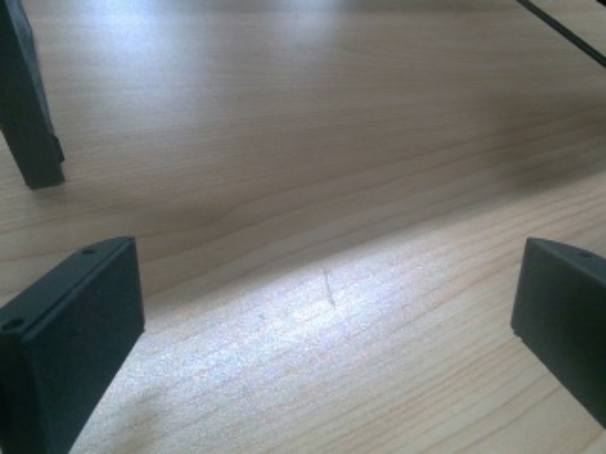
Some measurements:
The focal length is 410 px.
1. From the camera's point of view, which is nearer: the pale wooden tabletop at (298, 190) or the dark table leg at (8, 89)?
I'd say the dark table leg.
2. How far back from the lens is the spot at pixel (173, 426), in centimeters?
It's roughly 11.0 centimeters from the lens.
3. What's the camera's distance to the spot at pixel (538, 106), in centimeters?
The spot at pixel (538, 106) sits about 27.4 centimeters away.
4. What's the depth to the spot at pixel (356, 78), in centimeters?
24.1 centimeters or so.
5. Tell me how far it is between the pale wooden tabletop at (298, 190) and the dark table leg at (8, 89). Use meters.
It comes to 0.104 meters.
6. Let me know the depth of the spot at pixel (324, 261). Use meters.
Close to 0.155 meters.
